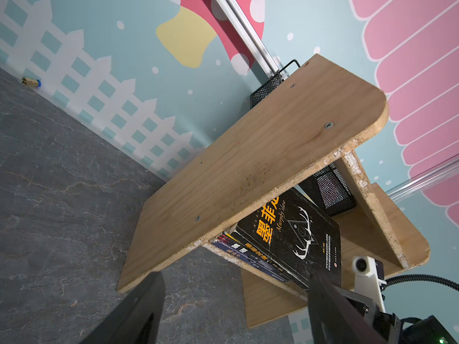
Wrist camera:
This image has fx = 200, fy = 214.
- gripper lateral delta to the black book: right: 10 cm
- axial distance tip to the black book: 19 cm
